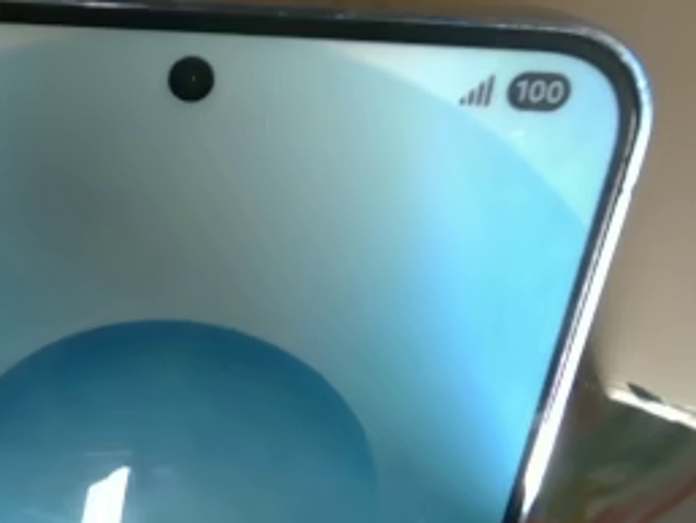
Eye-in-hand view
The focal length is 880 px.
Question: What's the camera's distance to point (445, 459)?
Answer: 84 mm

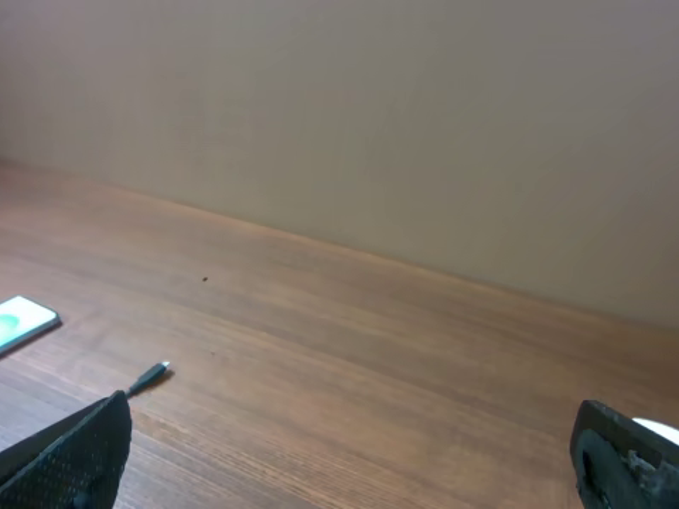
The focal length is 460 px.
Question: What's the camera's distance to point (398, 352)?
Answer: 482 mm

